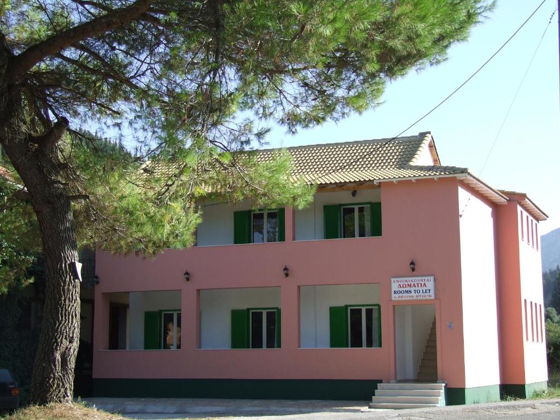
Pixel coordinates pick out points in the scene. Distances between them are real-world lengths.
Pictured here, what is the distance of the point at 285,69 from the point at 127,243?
14.6ft

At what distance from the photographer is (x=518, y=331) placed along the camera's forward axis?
2342 cm

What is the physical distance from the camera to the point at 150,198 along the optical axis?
1349cm

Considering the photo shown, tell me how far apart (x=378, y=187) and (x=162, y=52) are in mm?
9968

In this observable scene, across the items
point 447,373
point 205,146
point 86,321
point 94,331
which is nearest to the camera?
point 205,146

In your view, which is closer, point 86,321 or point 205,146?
point 205,146

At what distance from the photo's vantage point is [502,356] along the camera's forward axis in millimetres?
23484

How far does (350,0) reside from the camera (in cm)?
1095

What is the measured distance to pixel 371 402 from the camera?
20188 millimetres

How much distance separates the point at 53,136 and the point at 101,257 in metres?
11.6

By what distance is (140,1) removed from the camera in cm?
1181

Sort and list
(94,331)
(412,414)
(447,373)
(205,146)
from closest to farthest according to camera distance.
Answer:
1. (205,146)
2. (412,414)
3. (447,373)
4. (94,331)

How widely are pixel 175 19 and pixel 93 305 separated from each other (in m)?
18.2

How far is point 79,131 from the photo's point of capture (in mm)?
14617

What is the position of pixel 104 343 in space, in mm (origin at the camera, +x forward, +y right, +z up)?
(24312, -5442, -4138)

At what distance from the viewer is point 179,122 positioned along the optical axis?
12195 mm

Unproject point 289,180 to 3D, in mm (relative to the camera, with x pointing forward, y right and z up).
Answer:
(14523, 177, 541)

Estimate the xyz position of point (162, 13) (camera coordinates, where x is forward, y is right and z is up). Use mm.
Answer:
(12531, -1880, 3136)

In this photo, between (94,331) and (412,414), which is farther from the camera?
(94,331)

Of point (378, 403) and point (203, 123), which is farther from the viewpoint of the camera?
point (378, 403)

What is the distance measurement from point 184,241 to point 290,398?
347 inches

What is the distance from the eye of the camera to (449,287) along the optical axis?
20359mm

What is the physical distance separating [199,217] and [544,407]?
30.8 feet
